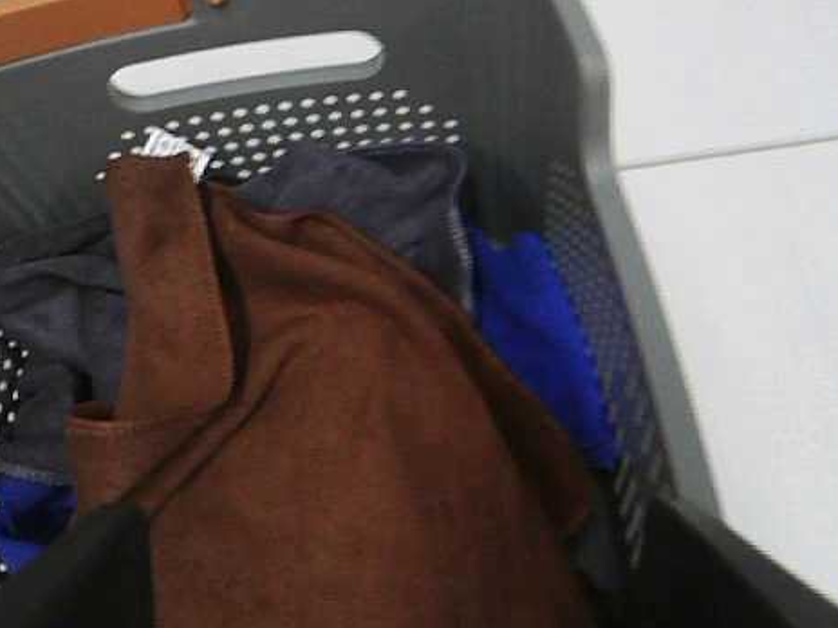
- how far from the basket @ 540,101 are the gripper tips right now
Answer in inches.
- 10.4 inches
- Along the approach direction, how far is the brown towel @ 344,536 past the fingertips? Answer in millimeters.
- 178 millimeters
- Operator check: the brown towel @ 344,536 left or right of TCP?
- Left
